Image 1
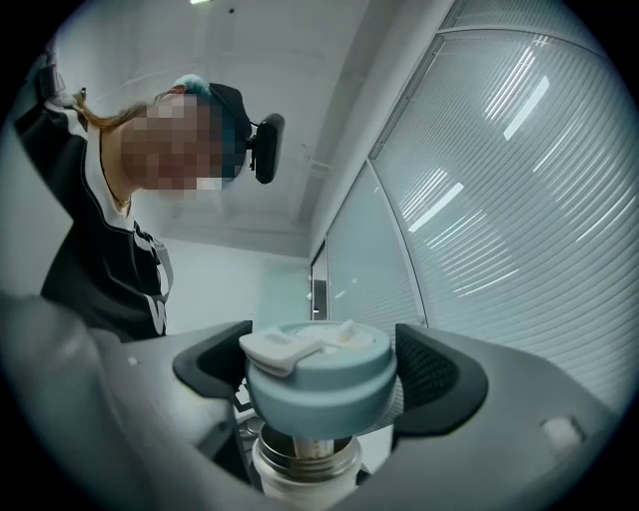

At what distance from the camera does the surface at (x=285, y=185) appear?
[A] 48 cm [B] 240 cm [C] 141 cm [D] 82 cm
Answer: B
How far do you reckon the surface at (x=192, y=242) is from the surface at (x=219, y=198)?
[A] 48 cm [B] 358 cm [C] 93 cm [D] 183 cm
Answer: C
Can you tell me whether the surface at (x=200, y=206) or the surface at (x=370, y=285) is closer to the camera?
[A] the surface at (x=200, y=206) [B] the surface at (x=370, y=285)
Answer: B
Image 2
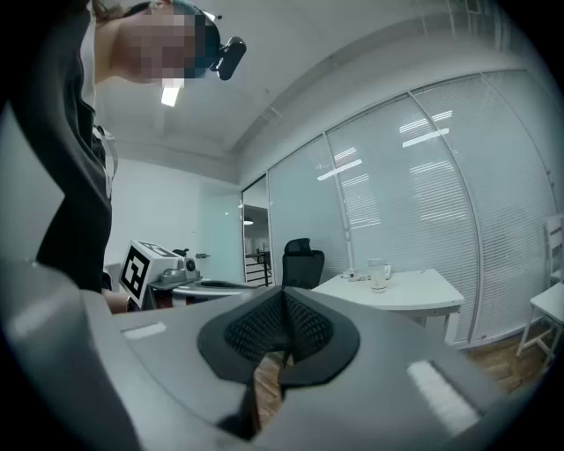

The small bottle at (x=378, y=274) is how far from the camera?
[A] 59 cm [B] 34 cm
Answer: A
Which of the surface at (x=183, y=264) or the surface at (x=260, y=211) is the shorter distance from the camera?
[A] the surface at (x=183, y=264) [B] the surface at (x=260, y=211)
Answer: A
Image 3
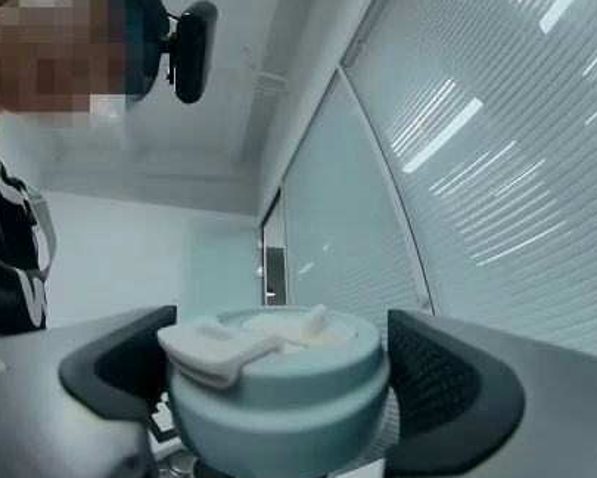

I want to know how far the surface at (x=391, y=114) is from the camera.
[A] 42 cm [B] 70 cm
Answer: B
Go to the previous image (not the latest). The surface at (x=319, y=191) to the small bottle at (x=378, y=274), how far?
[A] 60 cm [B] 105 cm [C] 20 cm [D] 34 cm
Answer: B
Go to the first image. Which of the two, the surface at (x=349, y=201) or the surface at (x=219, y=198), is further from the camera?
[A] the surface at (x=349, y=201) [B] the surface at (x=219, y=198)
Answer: B
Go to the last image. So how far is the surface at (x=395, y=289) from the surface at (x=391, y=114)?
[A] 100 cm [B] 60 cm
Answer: B
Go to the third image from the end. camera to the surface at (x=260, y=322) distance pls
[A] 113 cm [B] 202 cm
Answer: B
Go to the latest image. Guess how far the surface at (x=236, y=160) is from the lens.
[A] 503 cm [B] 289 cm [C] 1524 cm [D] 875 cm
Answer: B
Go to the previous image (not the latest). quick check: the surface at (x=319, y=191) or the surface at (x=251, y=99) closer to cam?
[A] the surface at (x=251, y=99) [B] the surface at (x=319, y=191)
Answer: B
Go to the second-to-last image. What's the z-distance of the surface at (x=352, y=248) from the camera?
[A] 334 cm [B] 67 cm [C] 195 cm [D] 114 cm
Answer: D
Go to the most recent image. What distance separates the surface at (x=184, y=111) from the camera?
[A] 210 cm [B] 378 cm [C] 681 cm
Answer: A
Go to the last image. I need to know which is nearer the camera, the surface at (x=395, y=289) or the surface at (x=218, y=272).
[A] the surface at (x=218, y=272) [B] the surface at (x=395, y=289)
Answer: B
